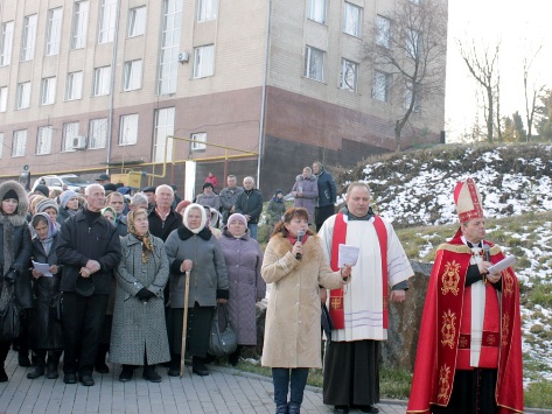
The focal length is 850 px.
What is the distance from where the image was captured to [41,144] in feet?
136

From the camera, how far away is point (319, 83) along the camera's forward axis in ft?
109

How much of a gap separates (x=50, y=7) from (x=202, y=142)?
1604cm

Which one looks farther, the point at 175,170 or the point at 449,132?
the point at 449,132

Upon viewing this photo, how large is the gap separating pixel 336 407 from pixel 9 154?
3803 centimetres

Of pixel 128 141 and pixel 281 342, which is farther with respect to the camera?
pixel 128 141

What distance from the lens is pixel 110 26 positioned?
38.3m

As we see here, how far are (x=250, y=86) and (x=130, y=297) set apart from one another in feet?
73.8

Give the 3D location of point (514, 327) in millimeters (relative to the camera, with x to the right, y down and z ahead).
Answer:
(2167, 1099, 7580)

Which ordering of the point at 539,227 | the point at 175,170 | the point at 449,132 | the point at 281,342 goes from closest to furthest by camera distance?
the point at 281,342 < the point at 539,227 < the point at 175,170 < the point at 449,132

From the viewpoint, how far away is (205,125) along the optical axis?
1296 inches

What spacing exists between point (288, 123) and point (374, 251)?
2382 centimetres

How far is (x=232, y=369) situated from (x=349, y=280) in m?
2.85

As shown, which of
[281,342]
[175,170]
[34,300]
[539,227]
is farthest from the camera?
[175,170]

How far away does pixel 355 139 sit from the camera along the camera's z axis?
3451 cm

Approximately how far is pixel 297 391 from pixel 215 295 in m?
2.62

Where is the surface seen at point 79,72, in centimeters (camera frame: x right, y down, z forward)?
(-882, -613, 3977)

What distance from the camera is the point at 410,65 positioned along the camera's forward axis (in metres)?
36.1

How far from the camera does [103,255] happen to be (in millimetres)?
9492

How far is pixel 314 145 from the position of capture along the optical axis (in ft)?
107

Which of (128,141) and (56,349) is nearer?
(56,349)

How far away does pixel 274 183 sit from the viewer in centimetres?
3082

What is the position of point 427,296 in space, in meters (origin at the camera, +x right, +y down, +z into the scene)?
(1.39, 0.83, 7.72)
